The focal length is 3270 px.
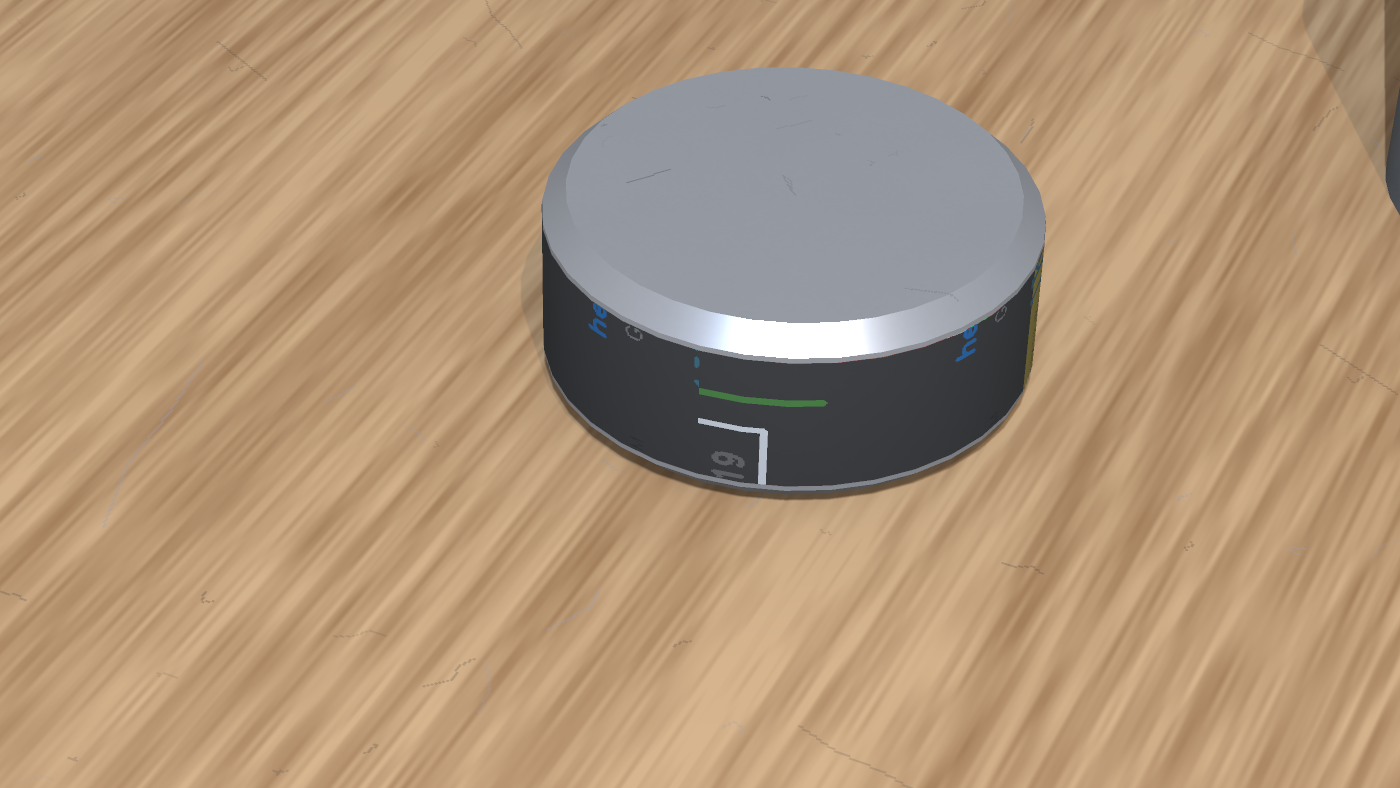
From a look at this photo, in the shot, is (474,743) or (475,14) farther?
(475,14)

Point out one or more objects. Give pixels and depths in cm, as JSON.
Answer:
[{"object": "can", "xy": [791, 279], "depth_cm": 52.9}]

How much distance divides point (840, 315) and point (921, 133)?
0.184 ft

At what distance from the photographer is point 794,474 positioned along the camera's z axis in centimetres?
53.3

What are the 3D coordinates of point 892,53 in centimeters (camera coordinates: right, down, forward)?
(3.8, -6.8, 65.1)

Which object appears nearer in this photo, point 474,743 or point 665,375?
point 474,743

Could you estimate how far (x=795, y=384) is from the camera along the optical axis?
52.1 cm

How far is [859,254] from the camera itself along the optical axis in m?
0.535

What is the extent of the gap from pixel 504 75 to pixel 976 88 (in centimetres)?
9.3

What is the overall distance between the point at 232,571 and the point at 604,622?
61 millimetres

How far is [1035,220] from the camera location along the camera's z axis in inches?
21.55

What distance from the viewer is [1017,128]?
24.82 inches

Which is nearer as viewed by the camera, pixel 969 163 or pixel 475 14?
pixel 969 163

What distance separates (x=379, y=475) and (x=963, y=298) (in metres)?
0.101

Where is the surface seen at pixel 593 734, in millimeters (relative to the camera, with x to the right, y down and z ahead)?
(-16, 51, 494)

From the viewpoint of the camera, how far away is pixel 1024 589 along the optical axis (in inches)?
20.57

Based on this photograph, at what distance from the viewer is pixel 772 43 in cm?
65.4

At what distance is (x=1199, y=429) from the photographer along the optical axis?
0.556 m
